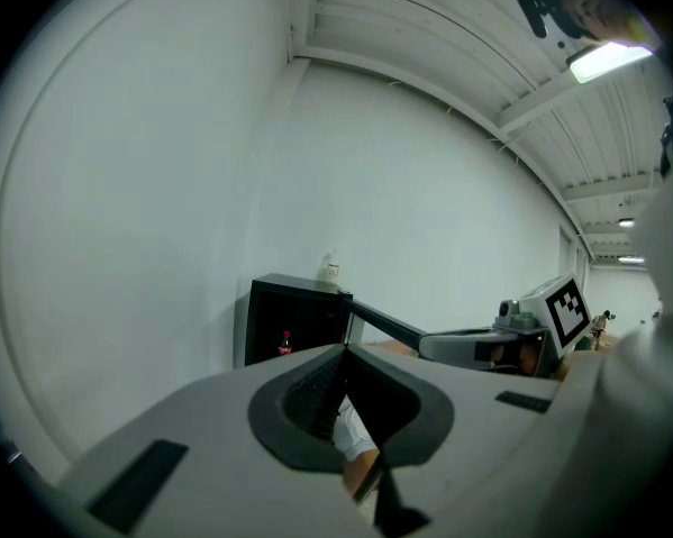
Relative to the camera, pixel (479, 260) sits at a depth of 117.9 cm.
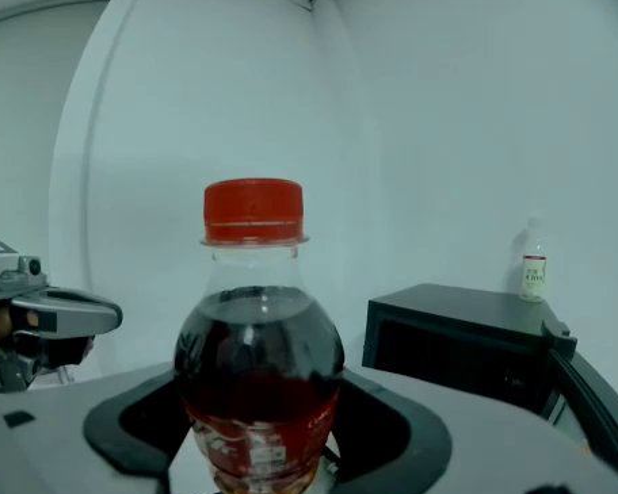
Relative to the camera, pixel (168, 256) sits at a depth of 47.9 cm.
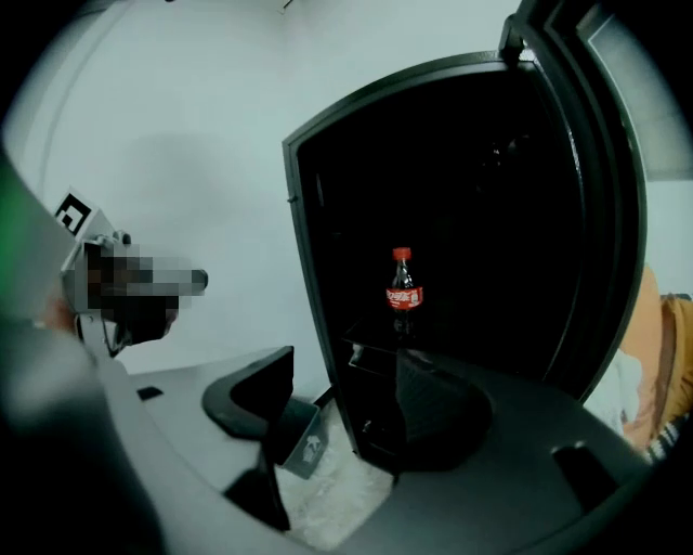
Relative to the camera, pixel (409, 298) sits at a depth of 24.3 cm.
